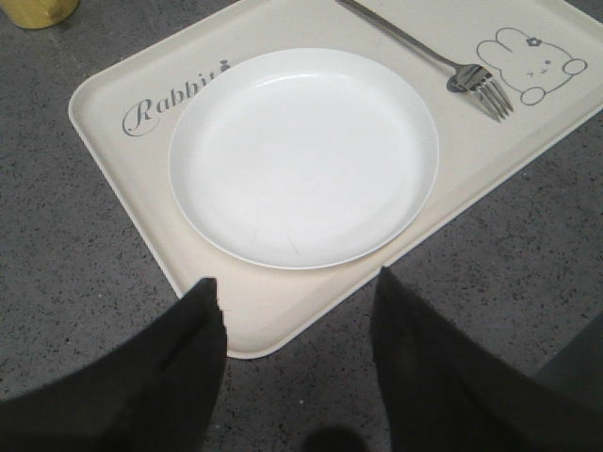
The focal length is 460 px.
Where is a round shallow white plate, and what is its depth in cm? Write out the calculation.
Position in the image: (304, 151)
Endpoints: (170, 158), (437, 158)
Span in pixels = 437 − 170 = 267 px
Real span ≈ 18.2 cm
Depth = focal length × real span ÷ span in pixels = 460 × 18.2 ÷ 267 = 31.4 cm
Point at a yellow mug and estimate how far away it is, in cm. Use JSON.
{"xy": [36, 19], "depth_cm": 41.8}
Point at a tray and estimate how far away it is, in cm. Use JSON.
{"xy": [126, 108], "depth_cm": 36.8}
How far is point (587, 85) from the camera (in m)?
0.34
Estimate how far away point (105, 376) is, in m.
0.07
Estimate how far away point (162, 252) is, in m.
0.30
